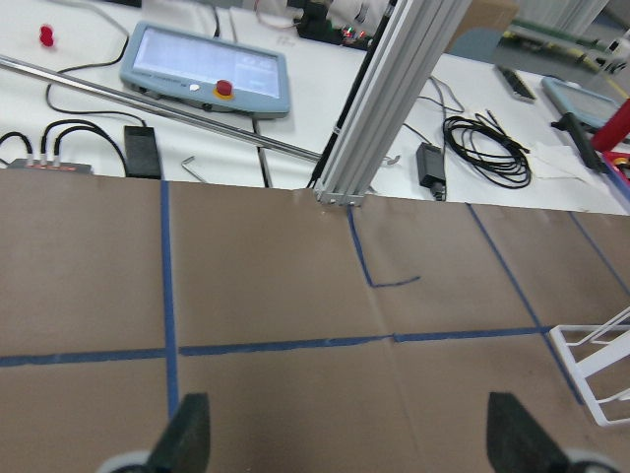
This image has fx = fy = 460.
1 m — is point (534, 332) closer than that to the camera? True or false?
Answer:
true
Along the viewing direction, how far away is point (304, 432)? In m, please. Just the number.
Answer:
0.430
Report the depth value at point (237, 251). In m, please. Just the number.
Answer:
0.527
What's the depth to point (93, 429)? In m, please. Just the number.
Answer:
0.377
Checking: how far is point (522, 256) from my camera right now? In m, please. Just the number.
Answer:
0.685
